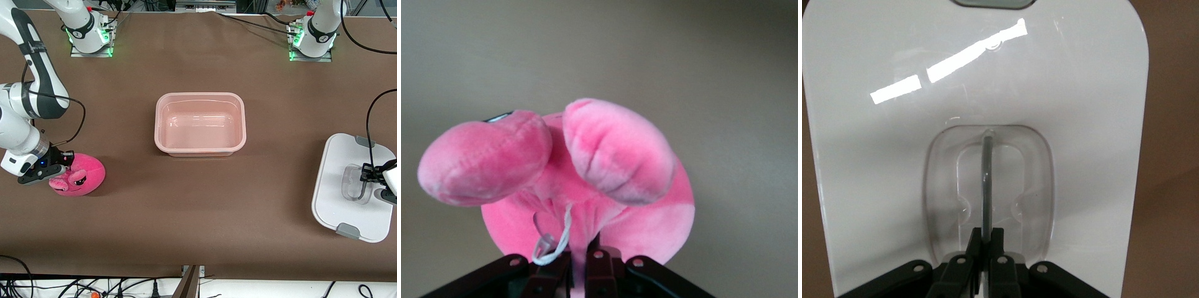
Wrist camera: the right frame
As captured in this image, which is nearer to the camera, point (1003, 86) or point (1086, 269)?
point (1003, 86)

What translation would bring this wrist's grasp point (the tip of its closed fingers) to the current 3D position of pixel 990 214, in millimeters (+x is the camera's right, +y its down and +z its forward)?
(2, -18, 6)

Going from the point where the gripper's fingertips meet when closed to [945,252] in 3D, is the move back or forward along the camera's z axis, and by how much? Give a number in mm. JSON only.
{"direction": "forward", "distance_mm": 56}

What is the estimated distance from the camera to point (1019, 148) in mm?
206

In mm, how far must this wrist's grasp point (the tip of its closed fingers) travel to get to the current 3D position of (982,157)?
63

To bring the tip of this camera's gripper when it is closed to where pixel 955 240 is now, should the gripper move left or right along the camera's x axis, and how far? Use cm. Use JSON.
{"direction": "left", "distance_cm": 3.2}

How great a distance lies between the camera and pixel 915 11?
0.18m

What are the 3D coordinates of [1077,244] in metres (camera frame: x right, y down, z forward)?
(0.071, 0.089, 0.228)

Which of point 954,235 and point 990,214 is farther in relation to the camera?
point 954,235

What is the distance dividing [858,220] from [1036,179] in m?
0.15

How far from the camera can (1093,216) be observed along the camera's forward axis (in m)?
0.22

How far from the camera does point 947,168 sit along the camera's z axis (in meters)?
0.20

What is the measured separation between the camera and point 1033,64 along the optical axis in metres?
0.19

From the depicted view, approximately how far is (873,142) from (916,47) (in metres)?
0.08

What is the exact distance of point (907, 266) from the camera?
0.11 metres

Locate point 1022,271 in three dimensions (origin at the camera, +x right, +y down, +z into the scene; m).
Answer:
(0.010, 0.058, 0.116)

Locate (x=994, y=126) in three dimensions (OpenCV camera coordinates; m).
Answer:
(-0.007, -0.021, 0.201)

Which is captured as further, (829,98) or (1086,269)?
(1086,269)

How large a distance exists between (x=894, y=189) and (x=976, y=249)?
0.10m

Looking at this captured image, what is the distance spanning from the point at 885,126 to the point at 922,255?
4.67 inches

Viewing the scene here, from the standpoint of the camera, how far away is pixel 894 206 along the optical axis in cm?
20.2

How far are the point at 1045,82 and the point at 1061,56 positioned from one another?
0.078 feet

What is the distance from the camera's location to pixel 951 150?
0.656 ft

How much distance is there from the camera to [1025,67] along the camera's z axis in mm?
187

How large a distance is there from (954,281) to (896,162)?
0.13m
